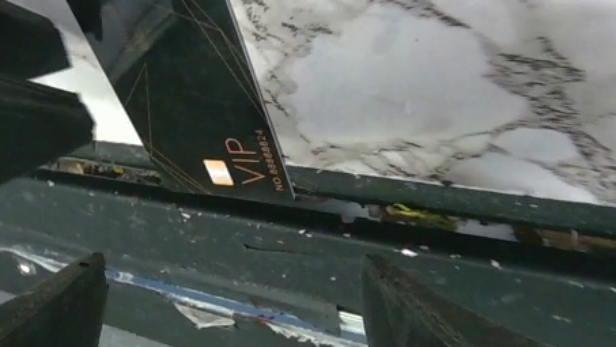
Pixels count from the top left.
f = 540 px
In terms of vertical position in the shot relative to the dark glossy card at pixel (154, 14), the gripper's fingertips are further down.
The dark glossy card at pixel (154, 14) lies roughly 2.9 inches from the fingertips.
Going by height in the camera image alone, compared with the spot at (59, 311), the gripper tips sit higher.
